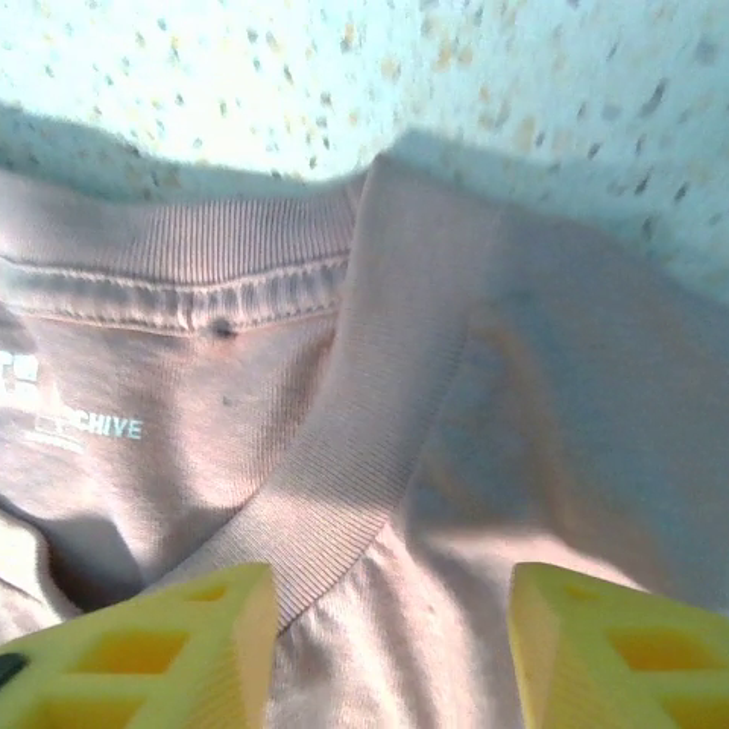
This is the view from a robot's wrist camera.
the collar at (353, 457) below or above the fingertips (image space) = above
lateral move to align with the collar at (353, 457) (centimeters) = 0.7 left
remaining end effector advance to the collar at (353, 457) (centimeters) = 2.3
